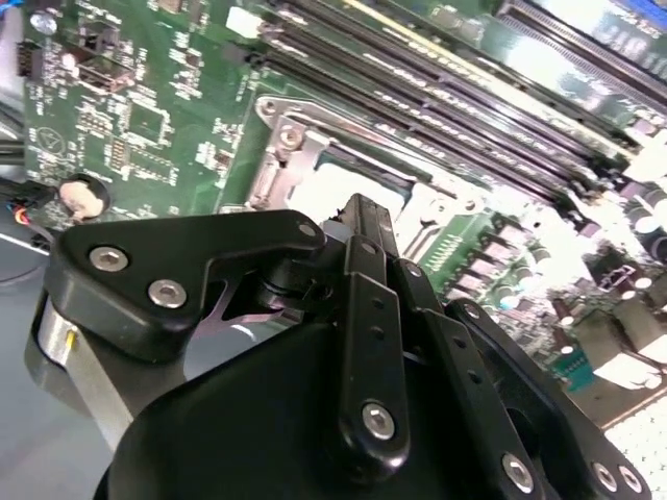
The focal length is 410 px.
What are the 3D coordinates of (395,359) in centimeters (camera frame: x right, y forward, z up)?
(1.2, 8.0, -2.2)

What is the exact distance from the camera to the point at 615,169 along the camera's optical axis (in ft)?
0.496

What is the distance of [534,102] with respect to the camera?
151mm

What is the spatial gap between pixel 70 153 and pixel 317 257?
14.3 cm

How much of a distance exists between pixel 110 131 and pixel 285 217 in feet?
0.362

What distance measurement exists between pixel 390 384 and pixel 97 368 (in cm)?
5.1

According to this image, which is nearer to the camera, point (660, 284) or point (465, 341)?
point (465, 341)

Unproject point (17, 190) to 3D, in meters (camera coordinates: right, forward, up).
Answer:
(-0.145, 0.188, 0.026)

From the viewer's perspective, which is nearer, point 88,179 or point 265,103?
point 265,103

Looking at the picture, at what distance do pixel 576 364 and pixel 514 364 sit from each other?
0.150m

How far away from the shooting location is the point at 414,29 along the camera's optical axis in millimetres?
141

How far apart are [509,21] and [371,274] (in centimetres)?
9.5

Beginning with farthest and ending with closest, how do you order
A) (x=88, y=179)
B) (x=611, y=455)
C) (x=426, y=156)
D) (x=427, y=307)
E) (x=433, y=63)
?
(x=88, y=179), (x=426, y=156), (x=433, y=63), (x=427, y=307), (x=611, y=455)

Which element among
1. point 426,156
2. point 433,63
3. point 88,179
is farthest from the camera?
point 88,179

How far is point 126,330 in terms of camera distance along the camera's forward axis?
0.070 m

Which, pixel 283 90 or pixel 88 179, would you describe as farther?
pixel 88 179

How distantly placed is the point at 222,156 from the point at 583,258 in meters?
0.171

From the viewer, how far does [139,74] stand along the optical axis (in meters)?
0.162

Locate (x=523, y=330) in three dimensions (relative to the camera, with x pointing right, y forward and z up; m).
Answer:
(0.103, 0.221, -0.045)

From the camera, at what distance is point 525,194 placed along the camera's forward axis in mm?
170

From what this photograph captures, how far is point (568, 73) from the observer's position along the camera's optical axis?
14.6 cm

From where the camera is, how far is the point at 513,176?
0.547 ft

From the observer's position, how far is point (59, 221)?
21.0cm
